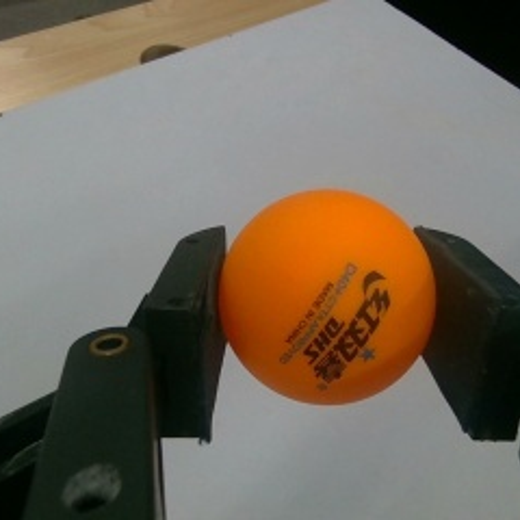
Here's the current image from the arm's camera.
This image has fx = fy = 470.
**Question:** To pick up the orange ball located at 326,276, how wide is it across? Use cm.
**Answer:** Approx. 4.1 centimeters.

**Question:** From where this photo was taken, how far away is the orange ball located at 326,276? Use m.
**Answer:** Approx. 0.081 meters.

